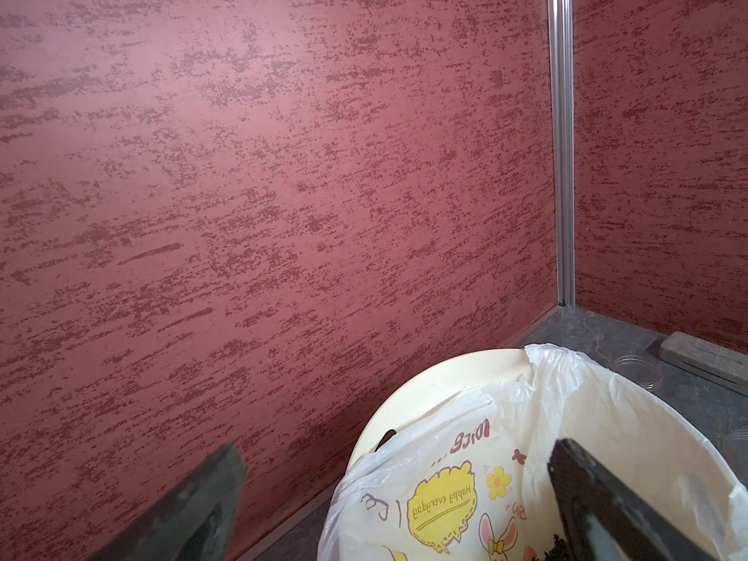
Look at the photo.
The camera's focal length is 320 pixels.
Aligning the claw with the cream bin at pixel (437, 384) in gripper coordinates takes 4.5 centimeters right and 16.3 centimeters down.
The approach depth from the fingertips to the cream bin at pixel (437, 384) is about 19.4 centimeters.
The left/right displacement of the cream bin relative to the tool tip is 4.5 centimeters right.
